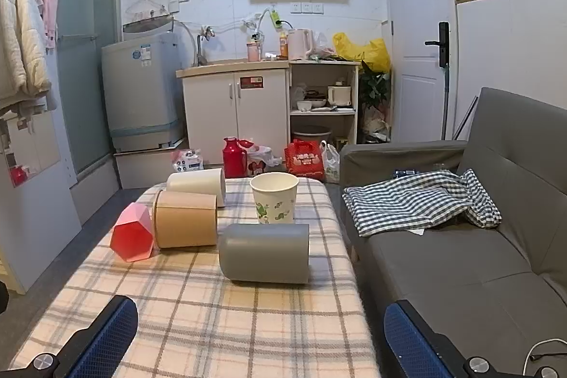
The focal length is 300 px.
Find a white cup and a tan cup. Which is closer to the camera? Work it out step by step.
White cup: pixel (197, 183), depth ~ 51.2 cm
Tan cup: pixel (185, 218), depth ~ 39.6 cm
Compare the depths: 39.6 < 51.2
Closer: tan cup
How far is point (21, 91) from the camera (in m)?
0.82
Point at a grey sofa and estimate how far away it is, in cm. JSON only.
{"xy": [503, 256], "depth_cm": 64.0}
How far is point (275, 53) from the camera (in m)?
2.05
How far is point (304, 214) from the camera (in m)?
0.51
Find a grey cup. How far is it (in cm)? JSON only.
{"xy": [264, 253], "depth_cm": 32.9}
